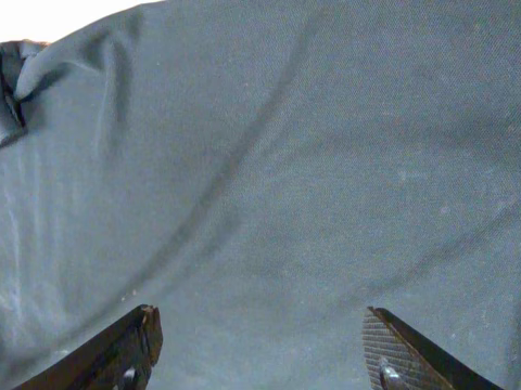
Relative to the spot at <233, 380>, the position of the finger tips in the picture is higher.
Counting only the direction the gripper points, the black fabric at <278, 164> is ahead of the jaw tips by 122 mm.
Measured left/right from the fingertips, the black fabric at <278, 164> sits 9 mm right.
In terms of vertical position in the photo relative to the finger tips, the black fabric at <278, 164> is further up.
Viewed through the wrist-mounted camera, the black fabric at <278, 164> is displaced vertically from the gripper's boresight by 2 mm up.
